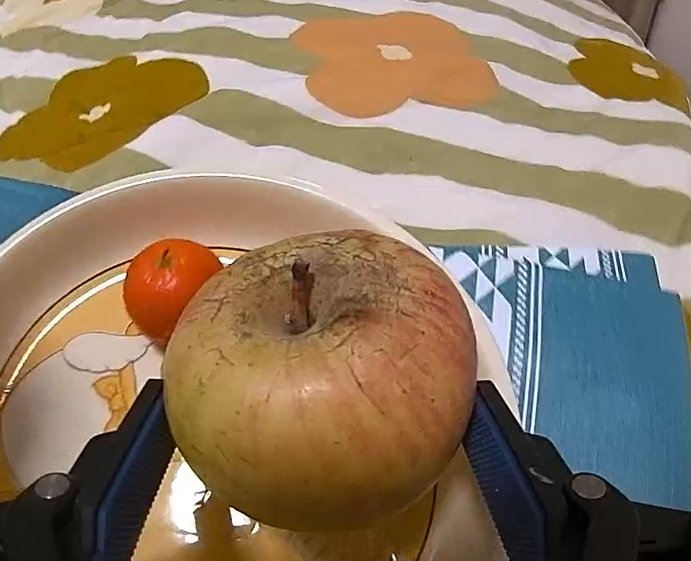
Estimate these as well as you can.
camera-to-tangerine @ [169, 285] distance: 147 millimeters
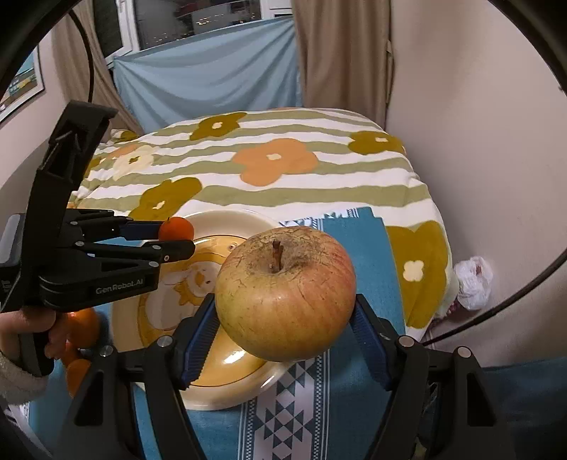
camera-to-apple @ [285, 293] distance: 79 millimeters
